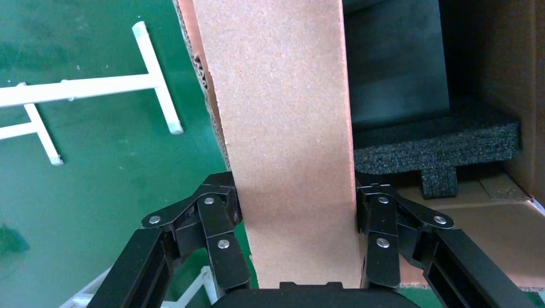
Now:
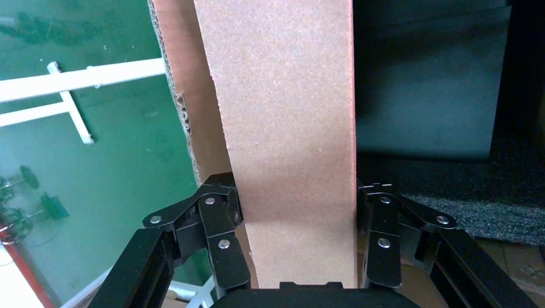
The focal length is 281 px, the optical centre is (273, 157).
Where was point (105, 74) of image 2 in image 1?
[79, 89]
